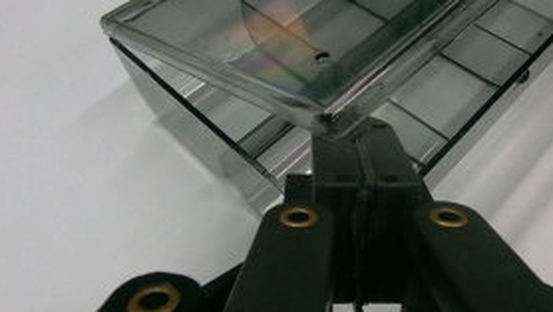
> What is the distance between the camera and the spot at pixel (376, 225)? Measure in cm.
Roughly 8.4 centimetres
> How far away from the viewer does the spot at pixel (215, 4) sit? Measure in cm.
Roughly 19.4 centimetres
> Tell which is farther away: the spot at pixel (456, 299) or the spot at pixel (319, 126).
The spot at pixel (319, 126)
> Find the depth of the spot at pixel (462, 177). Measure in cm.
Roughly 17.1 centimetres
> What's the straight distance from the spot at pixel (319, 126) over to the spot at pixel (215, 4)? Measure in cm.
Roughly 10.9 centimetres
